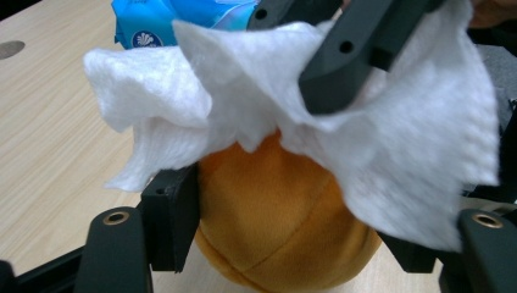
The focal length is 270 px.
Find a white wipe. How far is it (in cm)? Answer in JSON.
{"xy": [402, 120], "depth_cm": 5.9}
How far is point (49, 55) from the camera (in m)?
0.332
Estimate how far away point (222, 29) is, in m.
0.242
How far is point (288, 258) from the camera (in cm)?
9.1
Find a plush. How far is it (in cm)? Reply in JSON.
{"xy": [282, 238], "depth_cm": 7.9}
